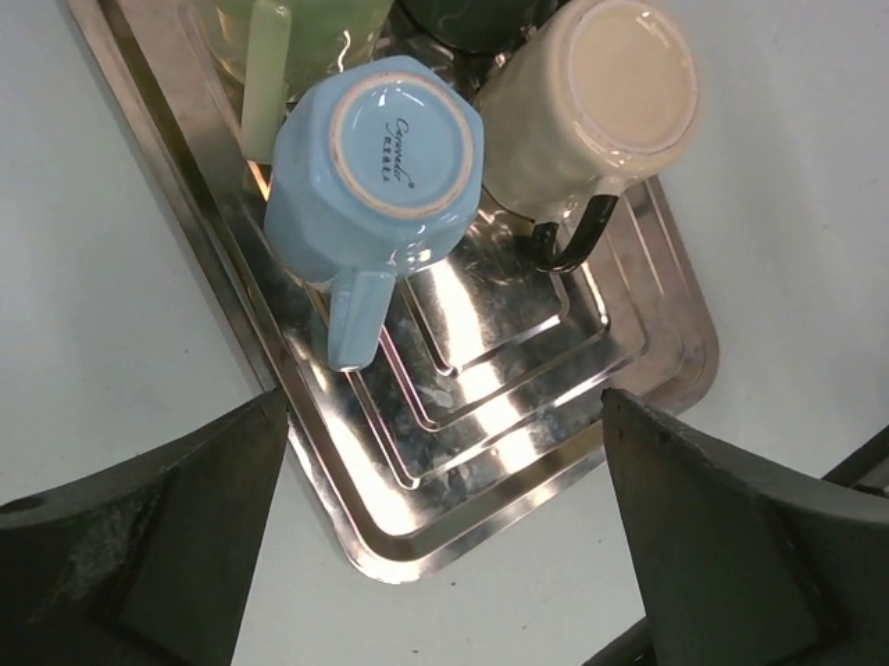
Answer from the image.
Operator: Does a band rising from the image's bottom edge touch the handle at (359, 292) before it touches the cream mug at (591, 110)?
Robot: Yes
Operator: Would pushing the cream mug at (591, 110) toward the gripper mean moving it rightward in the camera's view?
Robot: No
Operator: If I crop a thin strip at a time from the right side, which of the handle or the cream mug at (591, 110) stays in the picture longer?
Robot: The handle
